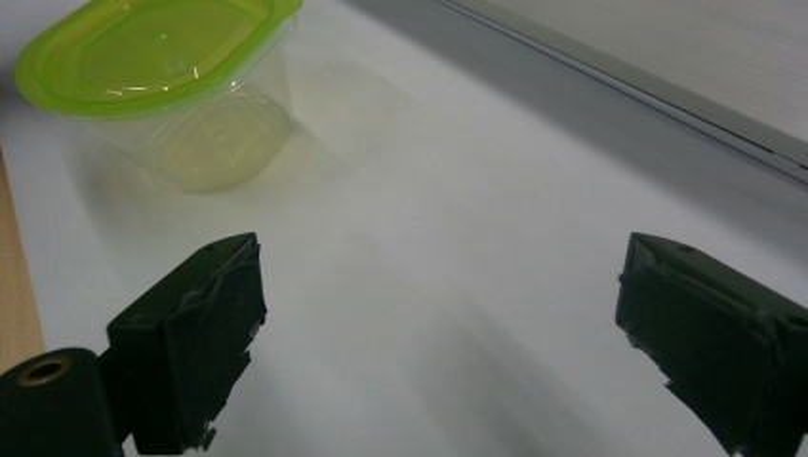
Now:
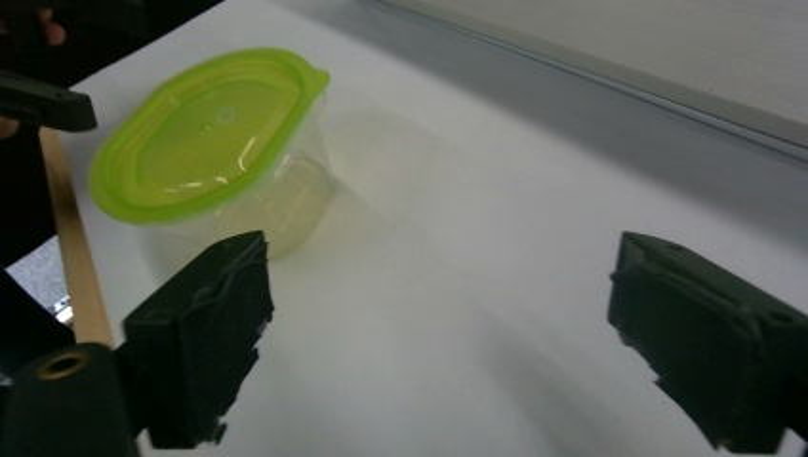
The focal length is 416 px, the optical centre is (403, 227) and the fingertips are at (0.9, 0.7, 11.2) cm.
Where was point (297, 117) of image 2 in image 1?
[262, 34]
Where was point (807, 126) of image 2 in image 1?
[757, 123]
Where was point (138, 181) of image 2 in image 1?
[73, 77]
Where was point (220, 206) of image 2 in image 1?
[164, 110]
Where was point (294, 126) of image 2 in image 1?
[258, 43]
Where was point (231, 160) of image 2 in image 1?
[183, 71]
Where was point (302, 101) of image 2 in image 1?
[269, 21]
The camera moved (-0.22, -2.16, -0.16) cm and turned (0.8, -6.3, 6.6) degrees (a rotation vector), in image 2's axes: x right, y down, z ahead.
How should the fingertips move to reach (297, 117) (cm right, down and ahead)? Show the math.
In image 1: (262, 34)
Lens distortion: small
Corrected for the turn = (262, 34) rotated by (-0.8, 6.3, -6.6) degrees = (292, 61)
Shift in y = 61 - 117 = -56 px
Pixels from centre = 61 - 227 = -166 px
Depth = (focal length * move down - pixels from centre * move ahead) / shift = (416 * (-2.16) - (-166) * (-0.16)) / (-56) = (-898.56 - 26.56) / (-56) = -925.12 / (-56) = 16.5 cm
Right of the camera = (x - centre x) * depth / focal length = (297 - 403) * 16.5 / 416 = -4.2 cm
Down from the camera = (y - centre y) * depth / focal length = (117 - 227) * 16.5 / 416 = -4.4 cm
Offset = (right, down, depth) - fingertips = (-4.2, -4.4, 16.5) - (0.9, 0.7, 11.2) = (-5.1, -5.1, 5.3) cm
Would closing now pinch that exact spot? no
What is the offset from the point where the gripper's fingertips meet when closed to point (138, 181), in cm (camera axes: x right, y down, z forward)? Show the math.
In image 1: (73, 77)
Lens distortion: small
Corrected for the turn = (73, 77) rotated by (-0.8, 6.3, -6.6) degrees = (130, 128)
Shift in y = 128 - 181 = -53 px
Pixels from centre = 128 - 227 = -99 px
Depth = (focal length * move down - pixels from centre * move ahead) / shift = (416 * (-2.16) - (-99) * (-0.16)) / (-53) = (-898.56 - 15.84) / (-53) = -914.4 / (-53) = 17.3 cm
Right of the camera = (x - centre x) * depth / focal length = (138 - 403) * 17.3 / 416 = -11.0 cm
Down from the camera = (y - centre y) * depth / focal length = (181 - 227) * 17.3 / 416 = -1.9 cm
Offset = (right, down, depth) - fingertips = (-11.0, -1.9, 17.3) - (0.9, 0.7, 11.2) = (-11.9, -2.6, 6.1) cm
Would closing now pinch that exact spot? no
